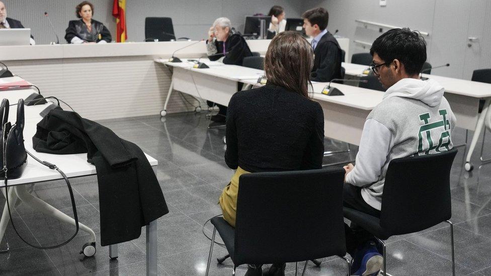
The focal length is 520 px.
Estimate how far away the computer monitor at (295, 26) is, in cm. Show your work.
Edges: (285, 28), (304, 29)
Actual size across the line of sight ≈ 29.8 cm
Size in the image = √((304 - 285)² + (29 - 28)²) = 19 px
Distance from the camera = focal length × actual size / size in the image = 520 × 29.8 / 19 = 815.6 cm
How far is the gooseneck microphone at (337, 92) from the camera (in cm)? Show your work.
Edges: (321, 93), (367, 80)
Actual size across the line of sight ≈ 38.6 cm
Size in the image = √((367 - 321)² + (93 - 80)²) = 48 px
Distance from the camera = focal length × actual size / size in the image = 520 × 38.6 / 48 = 418.2 cm
